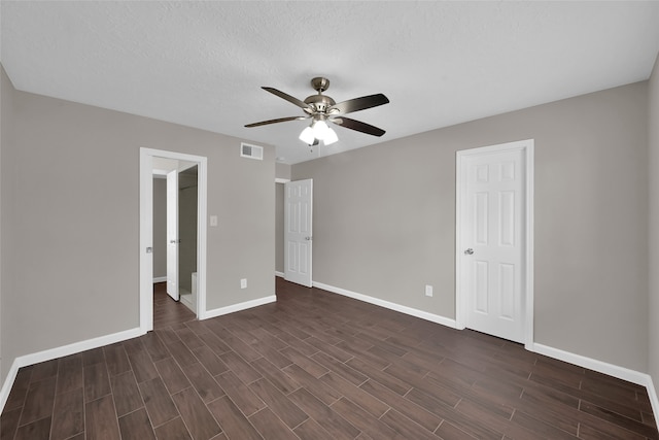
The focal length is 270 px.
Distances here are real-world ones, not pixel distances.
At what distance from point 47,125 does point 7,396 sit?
89.5 inches

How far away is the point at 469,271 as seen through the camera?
321 centimetres

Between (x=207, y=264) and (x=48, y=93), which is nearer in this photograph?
(x=48, y=93)

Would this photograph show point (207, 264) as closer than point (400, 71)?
No

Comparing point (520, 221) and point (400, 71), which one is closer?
point (400, 71)

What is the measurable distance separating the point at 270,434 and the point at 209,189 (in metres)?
2.85

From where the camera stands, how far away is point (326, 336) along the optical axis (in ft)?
9.91

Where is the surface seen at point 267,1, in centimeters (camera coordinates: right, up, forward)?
(-33, 116, 142)

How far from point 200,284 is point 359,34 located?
10.8 feet

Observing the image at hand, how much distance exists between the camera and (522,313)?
111 inches

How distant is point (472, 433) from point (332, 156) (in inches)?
162

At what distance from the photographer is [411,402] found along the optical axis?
1.96 meters

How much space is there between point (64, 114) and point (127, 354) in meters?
2.40

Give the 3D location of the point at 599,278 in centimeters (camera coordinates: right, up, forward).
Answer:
(240, -52, 237)

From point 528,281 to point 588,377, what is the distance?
859 millimetres

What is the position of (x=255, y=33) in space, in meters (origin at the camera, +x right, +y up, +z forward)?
(-0.46, 1.16, 1.66)

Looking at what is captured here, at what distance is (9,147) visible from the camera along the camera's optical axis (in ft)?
7.19

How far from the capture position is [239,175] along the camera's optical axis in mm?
3822

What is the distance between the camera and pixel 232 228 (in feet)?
12.3

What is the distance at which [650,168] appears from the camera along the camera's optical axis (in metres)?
2.11

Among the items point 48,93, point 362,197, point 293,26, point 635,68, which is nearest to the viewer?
point 293,26

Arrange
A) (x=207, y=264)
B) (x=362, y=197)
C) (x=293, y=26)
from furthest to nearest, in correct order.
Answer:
(x=362, y=197) > (x=207, y=264) > (x=293, y=26)

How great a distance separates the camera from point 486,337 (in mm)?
3006
